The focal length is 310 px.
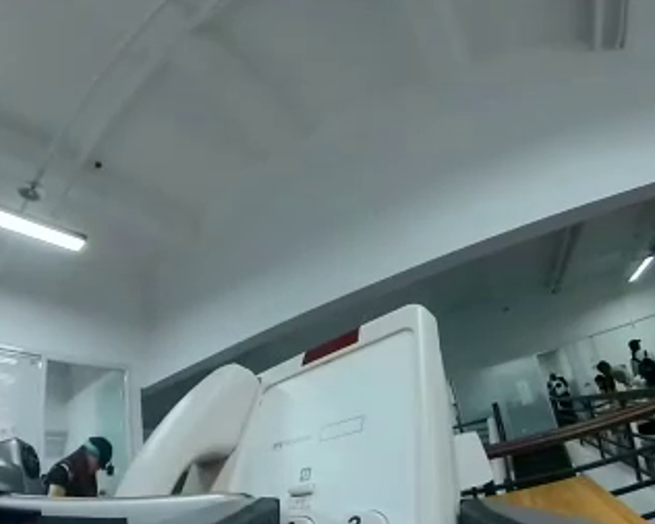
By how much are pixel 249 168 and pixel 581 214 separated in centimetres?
274.1

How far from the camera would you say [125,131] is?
8.447 feet

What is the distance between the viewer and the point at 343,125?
2.791 meters

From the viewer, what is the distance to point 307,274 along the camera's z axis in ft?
7.905

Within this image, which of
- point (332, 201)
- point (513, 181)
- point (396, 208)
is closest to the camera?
point (513, 181)

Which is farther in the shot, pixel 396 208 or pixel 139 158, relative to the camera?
pixel 139 158

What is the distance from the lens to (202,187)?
3.164 metres

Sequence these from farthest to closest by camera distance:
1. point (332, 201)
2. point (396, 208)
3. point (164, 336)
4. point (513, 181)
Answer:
point (164, 336) → point (332, 201) → point (396, 208) → point (513, 181)

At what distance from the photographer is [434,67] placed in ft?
7.852

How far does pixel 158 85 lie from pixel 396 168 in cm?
197.3

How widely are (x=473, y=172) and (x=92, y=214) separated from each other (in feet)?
11.774

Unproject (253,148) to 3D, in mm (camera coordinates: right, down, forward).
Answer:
(-671, -1049, 2931)

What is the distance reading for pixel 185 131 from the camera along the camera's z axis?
2.708 m

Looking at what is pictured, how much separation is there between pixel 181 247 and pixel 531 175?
11.661ft

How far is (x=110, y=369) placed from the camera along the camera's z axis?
3041mm

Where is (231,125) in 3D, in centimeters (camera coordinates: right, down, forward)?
(-83.2, -119.7, 274.1)

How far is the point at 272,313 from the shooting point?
8.025ft

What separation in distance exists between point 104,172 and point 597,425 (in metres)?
4.191

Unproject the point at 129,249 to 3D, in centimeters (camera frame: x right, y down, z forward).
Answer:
(-234.6, -24.0, 357.9)

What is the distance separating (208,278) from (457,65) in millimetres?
2947

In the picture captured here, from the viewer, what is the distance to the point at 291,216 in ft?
9.185

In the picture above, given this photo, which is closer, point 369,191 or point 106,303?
point 369,191
